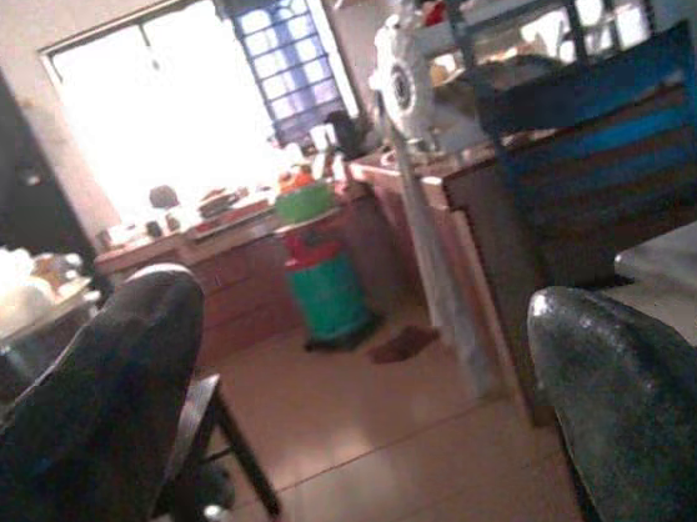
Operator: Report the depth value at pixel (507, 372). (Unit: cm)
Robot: 128.7
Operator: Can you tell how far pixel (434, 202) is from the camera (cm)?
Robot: 123.4
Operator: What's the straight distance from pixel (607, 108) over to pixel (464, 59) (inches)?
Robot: 11.9
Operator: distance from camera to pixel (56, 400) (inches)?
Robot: 2.4
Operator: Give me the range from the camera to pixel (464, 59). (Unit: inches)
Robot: 42.6
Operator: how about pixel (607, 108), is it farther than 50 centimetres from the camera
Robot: yes
